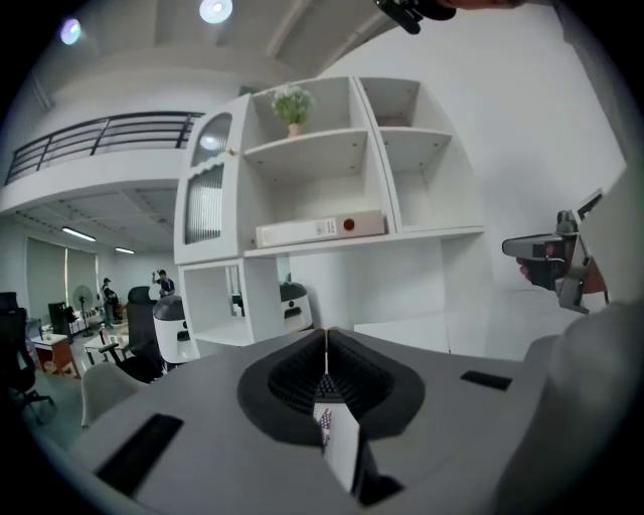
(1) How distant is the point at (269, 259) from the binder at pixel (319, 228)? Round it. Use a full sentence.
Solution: The distance of the binder at pixel (319, 228) from the point at (269, 259) is about 11 inches.
